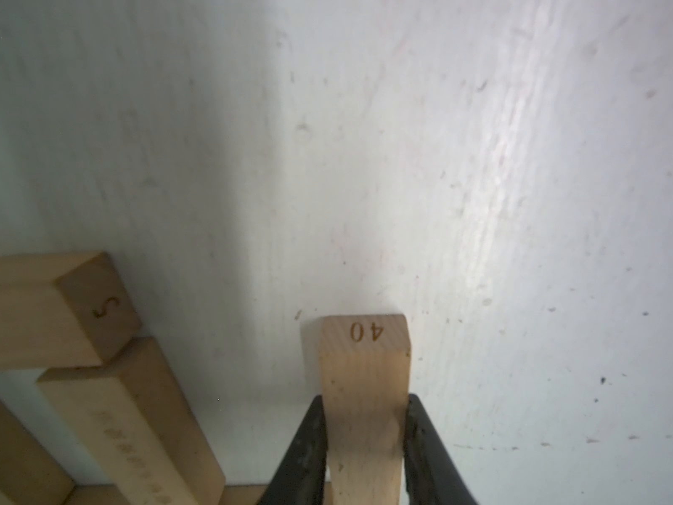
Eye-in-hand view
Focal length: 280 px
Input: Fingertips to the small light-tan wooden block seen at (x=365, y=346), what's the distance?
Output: Approx. 0.035 m
